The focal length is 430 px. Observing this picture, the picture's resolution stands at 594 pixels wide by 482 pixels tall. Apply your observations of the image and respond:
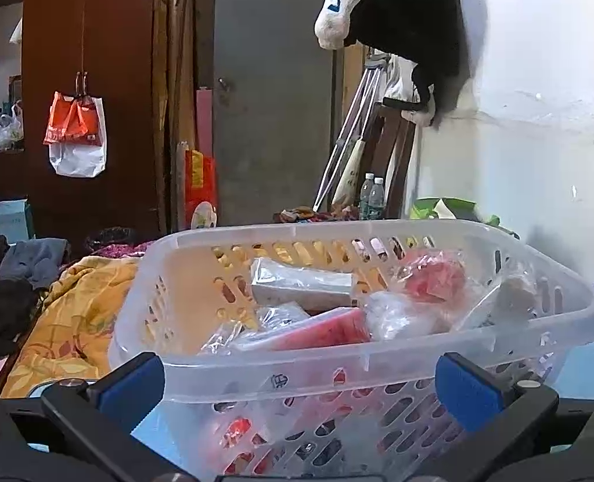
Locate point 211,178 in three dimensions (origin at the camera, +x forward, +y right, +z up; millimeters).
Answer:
(2526, -507, 375)

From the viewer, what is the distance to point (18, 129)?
206.2cm

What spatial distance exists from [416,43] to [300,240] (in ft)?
3.587

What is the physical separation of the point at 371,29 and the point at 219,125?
5.150 ft

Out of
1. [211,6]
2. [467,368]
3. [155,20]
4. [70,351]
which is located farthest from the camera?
[211,6]

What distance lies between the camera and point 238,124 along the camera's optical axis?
257.7 centimetres

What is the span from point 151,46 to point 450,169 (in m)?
1.646

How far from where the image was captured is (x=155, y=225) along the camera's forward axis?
7.683 ft

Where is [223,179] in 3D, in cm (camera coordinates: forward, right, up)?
(265.5, -45.9, 38.5)

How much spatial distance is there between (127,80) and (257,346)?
2251mm

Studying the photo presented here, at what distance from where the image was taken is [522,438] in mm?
71

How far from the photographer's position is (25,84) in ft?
6.320

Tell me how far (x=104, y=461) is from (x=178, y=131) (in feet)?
8.418

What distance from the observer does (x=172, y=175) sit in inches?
96.34

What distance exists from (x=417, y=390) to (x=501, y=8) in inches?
46.88

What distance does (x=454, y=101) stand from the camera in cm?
130.7

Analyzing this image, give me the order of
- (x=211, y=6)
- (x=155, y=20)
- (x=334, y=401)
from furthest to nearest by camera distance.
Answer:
(x=211, y=6)
(x=155, y=20)
(x=334, y=401)

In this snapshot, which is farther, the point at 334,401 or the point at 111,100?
the point at 111,100

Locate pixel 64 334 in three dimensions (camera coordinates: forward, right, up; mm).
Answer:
(881, -538, -213)

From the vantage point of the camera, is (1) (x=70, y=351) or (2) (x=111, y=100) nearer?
(1) (x=70, y=351)

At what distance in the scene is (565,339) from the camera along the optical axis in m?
0.195

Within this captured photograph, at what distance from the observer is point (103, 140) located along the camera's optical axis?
2083 millimetres

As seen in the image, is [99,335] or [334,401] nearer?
[334,401]
